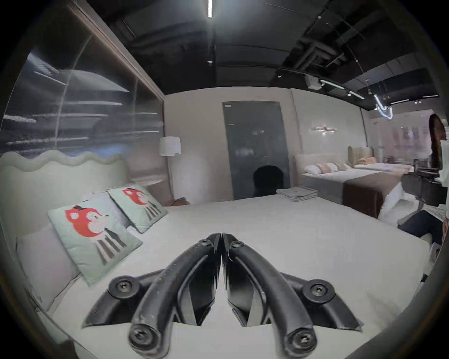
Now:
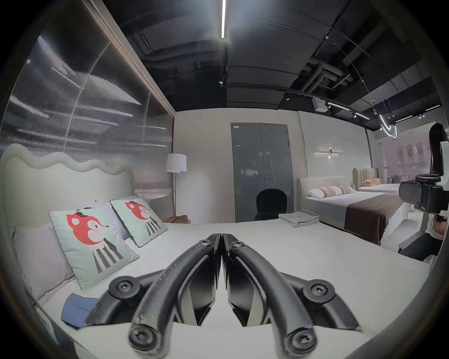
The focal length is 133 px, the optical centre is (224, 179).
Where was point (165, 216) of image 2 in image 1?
[164, 200]
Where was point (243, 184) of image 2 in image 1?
[238, 162]
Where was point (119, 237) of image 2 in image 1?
[120, 225]
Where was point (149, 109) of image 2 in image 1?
[137, 95]
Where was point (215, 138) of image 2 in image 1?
[207, 118]
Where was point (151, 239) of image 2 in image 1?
[152, 223]
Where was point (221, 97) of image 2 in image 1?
[211, 76]
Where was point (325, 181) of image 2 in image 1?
[321, 158]
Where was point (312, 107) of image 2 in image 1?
[304, 85]
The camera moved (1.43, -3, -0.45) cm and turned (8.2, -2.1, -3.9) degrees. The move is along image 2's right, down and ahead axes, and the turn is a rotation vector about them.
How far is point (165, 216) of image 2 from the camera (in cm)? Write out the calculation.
In image 1: (164, 200)
Lens distortion: too large to triangulate
Depth by eye ≈ 231.1 cm
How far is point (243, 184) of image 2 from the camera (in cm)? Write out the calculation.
In image 1: (238, 162)
Lens distortion: small
With the camera's turn undone = (238, 162) rotated by (-8.2, 2.1, 3.9) degrees = (243, 182)
Parallax in y = 182 − 184 = -2 px, too small to triangulate
Depth by eye ≈ 291.7 cm
